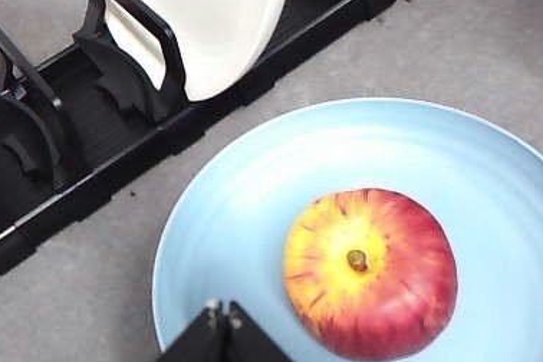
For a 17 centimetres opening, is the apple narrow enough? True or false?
True
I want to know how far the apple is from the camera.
25.1 centimetres
